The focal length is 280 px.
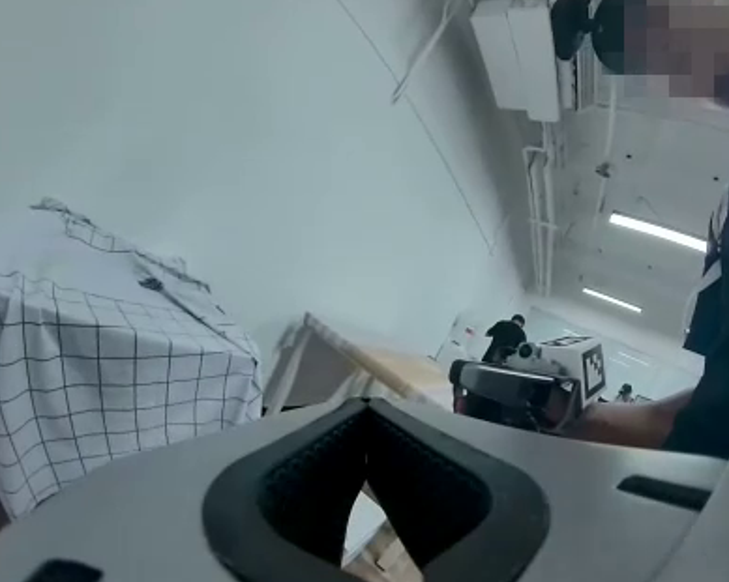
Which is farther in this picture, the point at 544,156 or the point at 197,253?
the point at 544,156

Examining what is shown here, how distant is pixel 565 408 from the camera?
0.758ft

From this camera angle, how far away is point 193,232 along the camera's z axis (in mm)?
1010

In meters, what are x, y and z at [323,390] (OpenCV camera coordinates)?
(-0.271, 0.666, 1.852)

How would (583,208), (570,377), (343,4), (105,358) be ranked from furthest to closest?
(583,208) → (343,4) → (105,358) → (570,377)

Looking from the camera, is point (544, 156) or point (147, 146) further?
point (544, 156)

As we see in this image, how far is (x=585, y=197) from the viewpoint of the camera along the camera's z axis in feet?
10.99

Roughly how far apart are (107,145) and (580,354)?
49.40 inches

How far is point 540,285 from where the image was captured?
5670mm

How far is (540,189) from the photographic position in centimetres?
266.0

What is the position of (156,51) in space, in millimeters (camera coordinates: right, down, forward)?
(-703, -782, 614)

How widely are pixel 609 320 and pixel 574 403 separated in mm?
7089

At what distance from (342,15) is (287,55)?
38.1 cm

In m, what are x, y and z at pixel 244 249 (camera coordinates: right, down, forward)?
(-0.537, -0.178, 1.199)

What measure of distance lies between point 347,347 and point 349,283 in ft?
1.91

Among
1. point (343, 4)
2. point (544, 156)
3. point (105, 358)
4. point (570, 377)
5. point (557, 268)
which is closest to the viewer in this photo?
point (570, 377)

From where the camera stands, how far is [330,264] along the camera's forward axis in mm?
1618

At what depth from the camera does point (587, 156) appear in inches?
103.72

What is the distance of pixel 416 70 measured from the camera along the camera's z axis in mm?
1414

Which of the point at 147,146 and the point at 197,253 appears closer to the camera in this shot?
the point at 147,146

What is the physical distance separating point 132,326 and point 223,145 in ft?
2.64

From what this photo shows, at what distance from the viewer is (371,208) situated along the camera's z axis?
1.66 meters

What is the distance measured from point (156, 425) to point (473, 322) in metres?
3.98
